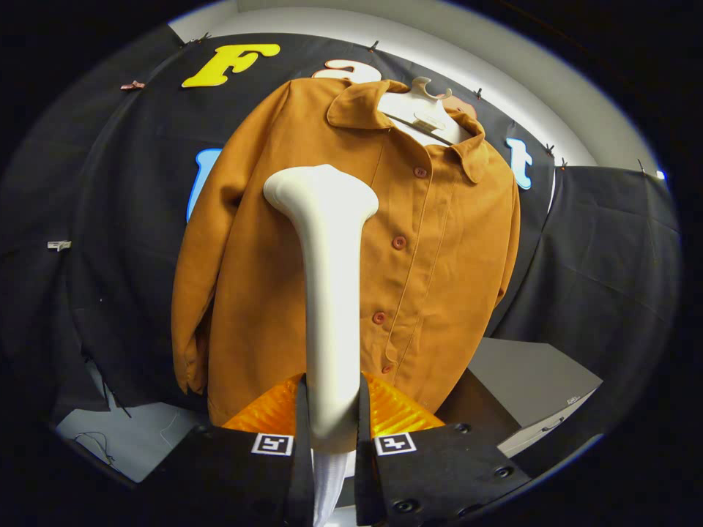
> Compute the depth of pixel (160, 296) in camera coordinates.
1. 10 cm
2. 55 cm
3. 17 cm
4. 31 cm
2
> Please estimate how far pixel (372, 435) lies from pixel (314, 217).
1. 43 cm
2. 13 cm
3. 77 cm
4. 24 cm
2
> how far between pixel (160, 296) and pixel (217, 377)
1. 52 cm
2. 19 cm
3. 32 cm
1
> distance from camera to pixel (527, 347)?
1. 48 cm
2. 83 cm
1
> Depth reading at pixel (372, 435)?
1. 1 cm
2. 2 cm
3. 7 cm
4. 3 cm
3
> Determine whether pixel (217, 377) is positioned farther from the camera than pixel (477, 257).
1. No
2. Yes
1
